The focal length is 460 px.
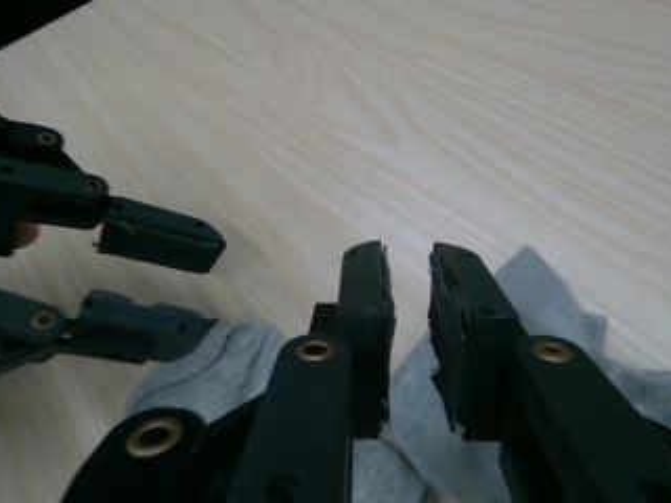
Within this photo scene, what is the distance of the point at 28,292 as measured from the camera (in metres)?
0.225

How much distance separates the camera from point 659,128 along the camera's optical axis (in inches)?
8.00

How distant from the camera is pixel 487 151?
0.216m

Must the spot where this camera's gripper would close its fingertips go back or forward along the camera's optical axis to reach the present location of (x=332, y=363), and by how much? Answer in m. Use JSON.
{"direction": "back", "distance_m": 0.047}

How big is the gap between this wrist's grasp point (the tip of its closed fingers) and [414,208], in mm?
102

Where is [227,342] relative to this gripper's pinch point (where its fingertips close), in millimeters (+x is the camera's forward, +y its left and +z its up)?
(69, 59, -27)

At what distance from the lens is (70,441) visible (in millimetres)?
182

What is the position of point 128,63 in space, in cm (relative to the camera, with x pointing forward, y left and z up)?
(31.2, 13.7, 12.5)

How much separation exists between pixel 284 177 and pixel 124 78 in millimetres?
150

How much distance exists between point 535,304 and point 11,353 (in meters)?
0.168

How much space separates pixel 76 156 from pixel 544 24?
0.922 ft

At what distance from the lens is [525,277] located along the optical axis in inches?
6.86

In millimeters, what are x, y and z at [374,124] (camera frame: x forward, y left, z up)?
(240, -21, 67)

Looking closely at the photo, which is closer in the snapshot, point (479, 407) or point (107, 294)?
point (479, 407)

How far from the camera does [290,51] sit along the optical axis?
287 mm

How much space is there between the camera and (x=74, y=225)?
0.161 metres

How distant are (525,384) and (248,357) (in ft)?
0.433

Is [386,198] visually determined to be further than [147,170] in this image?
No

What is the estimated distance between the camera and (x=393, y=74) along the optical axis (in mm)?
257

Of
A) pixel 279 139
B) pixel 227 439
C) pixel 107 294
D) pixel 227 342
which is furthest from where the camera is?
pixel 279 139

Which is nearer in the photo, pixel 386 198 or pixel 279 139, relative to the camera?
pixel 386 198

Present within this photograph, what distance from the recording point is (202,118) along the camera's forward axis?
0.269 meters

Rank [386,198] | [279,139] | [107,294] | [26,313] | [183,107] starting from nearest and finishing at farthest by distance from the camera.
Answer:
[26,313], [107,294], [386,198], [279,139], [183,107]

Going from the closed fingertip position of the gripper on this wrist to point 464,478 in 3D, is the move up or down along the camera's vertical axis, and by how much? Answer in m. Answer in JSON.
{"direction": "down", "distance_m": 0.060}

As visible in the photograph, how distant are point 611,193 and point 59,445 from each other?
248mm

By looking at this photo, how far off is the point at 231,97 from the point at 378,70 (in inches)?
3.46

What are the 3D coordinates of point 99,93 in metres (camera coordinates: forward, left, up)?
(0.300, 0.150, 0.101)
